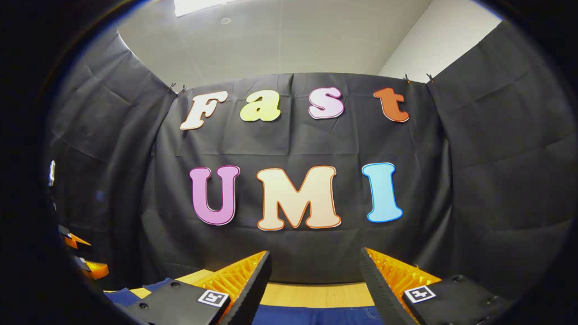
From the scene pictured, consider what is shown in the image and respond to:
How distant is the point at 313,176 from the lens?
696 millimetres

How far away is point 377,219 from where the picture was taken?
0.613 m

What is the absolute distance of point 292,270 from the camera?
62.3 cm

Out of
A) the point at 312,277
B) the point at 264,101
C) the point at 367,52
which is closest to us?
the point at 312,277

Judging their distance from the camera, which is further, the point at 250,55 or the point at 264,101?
the point at 250,55

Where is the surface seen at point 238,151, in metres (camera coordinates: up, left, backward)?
(0.060, 0.227, -0.785)

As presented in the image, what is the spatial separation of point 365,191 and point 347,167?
13.4 cm

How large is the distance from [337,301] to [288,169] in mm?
637

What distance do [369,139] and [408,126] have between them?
25.3 cm

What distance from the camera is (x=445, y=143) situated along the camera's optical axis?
66.8cm

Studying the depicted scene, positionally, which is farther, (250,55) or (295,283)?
(250,55)

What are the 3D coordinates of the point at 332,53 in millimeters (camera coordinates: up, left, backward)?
(1372, -413, -1569)

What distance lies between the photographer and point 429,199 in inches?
24.10

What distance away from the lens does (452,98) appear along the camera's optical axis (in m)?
0.587

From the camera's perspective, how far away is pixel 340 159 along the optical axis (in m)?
0.707

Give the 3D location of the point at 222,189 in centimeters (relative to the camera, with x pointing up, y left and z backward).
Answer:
(-12.8, 29.9, -74.5)

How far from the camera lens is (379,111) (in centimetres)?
76.3

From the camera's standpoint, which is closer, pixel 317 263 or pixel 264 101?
pixel 317 263

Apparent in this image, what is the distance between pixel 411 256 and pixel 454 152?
64.3 centimetres

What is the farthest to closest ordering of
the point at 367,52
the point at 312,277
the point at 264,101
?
the point at 367,52, the point at 264,101, the point at 312,277

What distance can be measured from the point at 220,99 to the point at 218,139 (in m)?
0.295

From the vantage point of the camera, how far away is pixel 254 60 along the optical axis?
71.23 inches

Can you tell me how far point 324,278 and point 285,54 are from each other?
2.255 m
